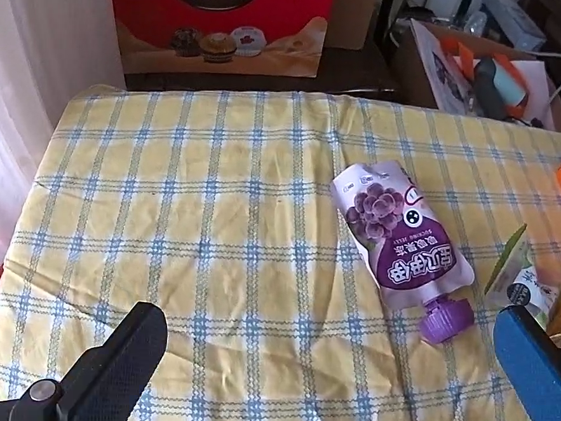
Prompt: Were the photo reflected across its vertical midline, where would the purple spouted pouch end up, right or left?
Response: Left

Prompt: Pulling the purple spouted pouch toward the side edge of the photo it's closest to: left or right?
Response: Right

